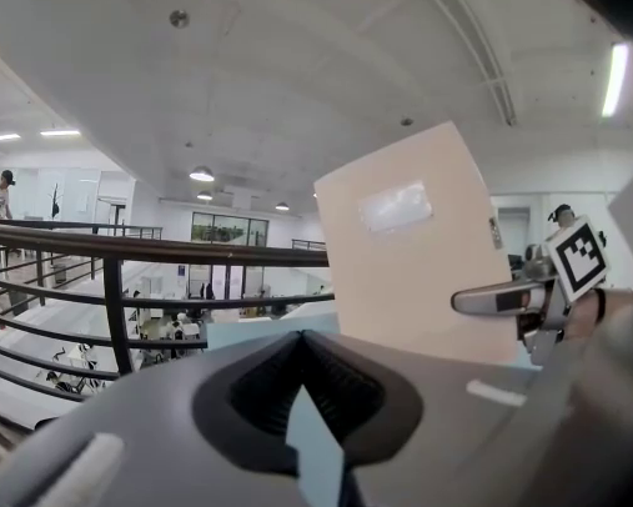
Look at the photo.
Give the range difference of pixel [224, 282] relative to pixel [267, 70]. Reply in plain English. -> 4.42 m more distance.
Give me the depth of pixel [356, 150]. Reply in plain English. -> Roughly 4.00 m.
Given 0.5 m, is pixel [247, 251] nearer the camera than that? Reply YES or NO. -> NO
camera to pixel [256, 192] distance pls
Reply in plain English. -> About 5.59 m from the camera.
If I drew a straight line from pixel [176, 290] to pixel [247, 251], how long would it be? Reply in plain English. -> About 6.34 m.
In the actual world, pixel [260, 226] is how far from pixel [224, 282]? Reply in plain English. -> I get 2.45 m.
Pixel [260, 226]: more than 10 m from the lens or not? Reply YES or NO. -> NO
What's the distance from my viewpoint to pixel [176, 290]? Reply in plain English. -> Maybe 5.15 m.
